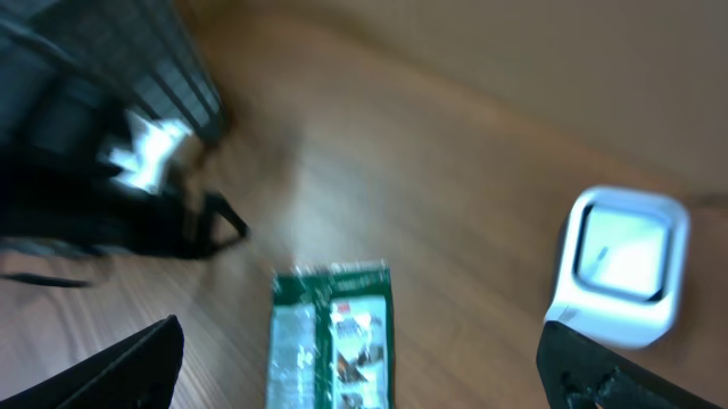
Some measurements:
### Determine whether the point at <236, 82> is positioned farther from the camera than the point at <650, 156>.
Yep.

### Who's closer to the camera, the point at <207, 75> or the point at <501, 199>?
The point at <501, 199>.

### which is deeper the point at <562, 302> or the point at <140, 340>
The point at <562, 302>.

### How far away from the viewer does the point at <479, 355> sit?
37.4 centimetres.

